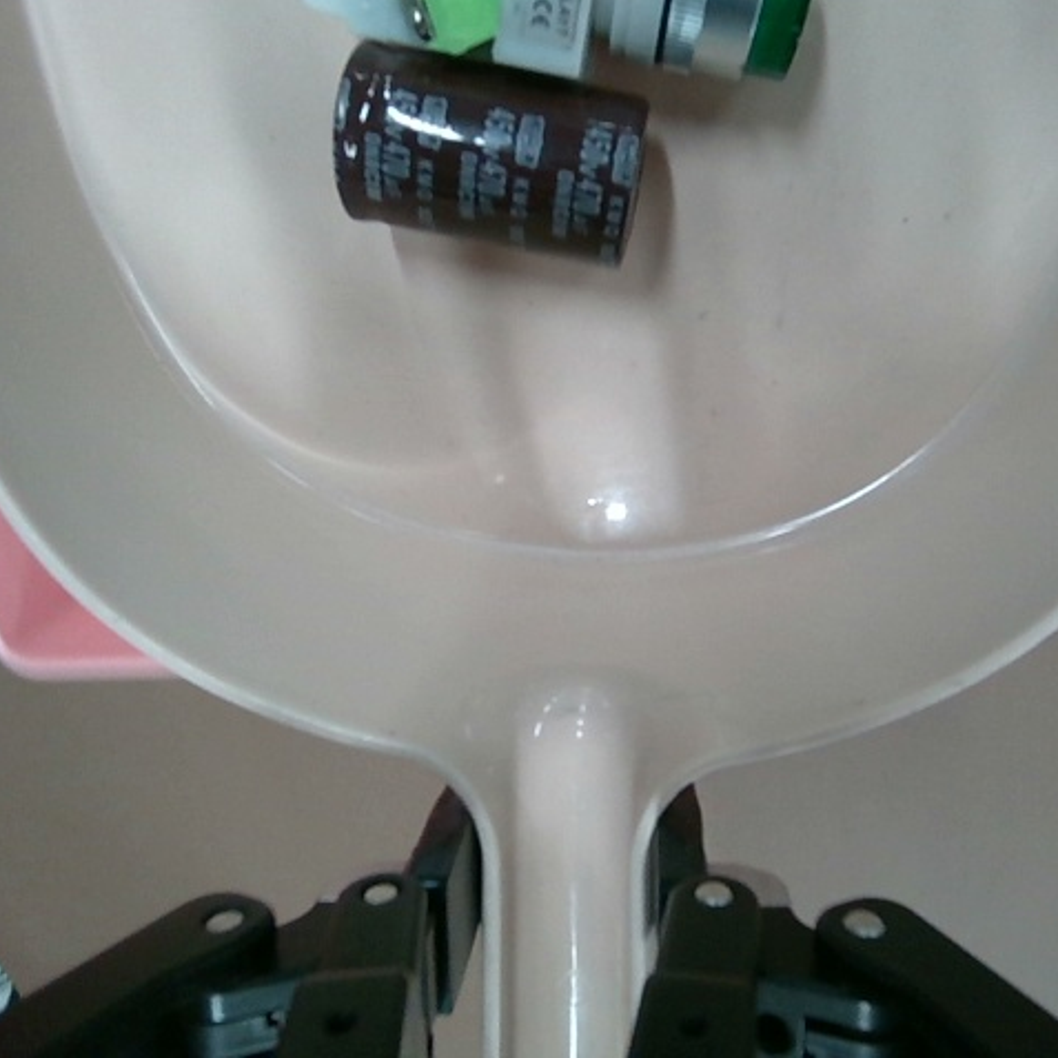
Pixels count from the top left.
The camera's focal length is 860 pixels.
Could you tell me the width of the brown capacitor @ (493, 187) (centimetres)? Round it.
=> 3 cm
Looking at this picture, how long is the brown capacitor @ (493, 187) (centimetres)? Round it.
=> 6 cm
From the camera, how far is the brown capacitor @ (493, 187) (centimetres)? Round it.
=> 15 cm
